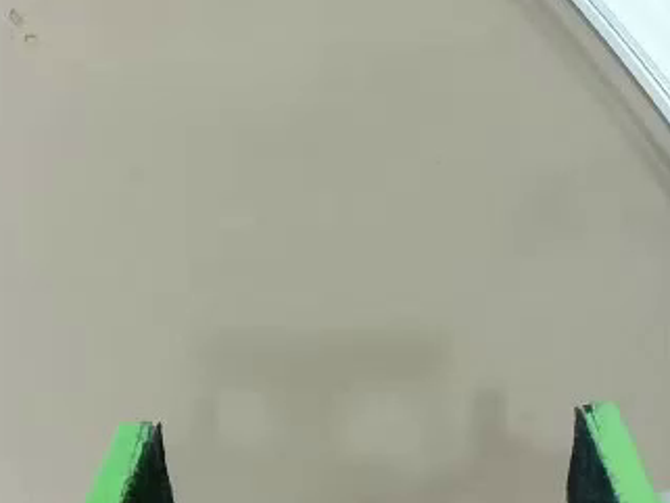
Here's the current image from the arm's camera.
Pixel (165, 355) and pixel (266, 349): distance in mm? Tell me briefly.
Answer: Looks like 37 mm.
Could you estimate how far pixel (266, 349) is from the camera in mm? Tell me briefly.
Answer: Its depth is about 257 mm.
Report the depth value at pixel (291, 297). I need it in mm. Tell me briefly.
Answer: 257 mm or so.
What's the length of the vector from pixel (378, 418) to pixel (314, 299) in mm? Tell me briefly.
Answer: Roughly 46 mm in a straight line.
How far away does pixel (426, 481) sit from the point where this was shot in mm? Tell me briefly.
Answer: It's about 245 mm away.
